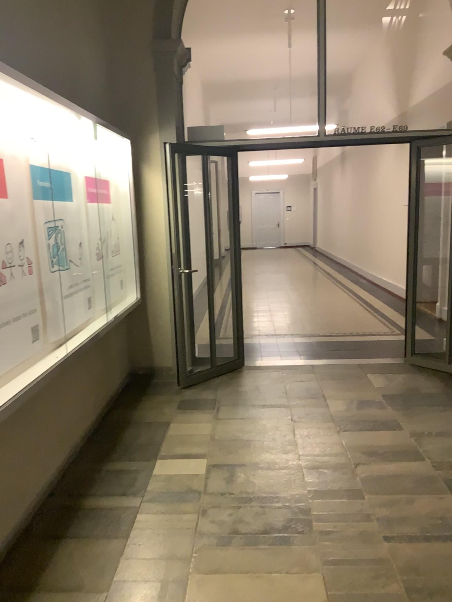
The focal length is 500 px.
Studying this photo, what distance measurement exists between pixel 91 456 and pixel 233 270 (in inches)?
90.0

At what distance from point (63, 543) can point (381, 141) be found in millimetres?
4090

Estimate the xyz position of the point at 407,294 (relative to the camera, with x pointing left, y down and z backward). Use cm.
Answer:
(-173, 0, -477)

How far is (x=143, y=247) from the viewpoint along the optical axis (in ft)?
15.6

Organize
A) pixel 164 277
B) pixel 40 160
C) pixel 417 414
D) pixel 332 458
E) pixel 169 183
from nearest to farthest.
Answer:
pixel 40 160, pixel 332 458, pixel 417 414, pixel 169 183, pixel 164 277

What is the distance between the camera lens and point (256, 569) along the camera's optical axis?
2205mm

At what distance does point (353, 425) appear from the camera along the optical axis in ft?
11.7

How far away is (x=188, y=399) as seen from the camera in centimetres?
418

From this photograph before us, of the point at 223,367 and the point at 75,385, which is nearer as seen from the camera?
the point at 75,385

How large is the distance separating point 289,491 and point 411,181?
311 centimetres

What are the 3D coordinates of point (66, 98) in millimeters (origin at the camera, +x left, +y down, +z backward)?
(1047, -1289, -3307)

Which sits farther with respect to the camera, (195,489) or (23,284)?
(195,489)

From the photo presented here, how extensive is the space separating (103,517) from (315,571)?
3.63ft

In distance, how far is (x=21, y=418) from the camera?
2.52 m

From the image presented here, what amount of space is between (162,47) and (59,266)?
2460 mm

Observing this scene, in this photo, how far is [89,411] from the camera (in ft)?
11.9

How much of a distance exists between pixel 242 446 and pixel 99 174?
7.29 feet

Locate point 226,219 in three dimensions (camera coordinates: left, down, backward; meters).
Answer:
(-0.01, -0.72, -4.78)

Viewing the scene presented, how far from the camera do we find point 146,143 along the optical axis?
457cm

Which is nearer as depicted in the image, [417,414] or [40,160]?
[40,160]

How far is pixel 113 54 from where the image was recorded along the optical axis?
441 centimetres

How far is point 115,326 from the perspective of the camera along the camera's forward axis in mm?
4133

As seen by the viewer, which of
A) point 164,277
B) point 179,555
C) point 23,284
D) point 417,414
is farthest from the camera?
point 164,277
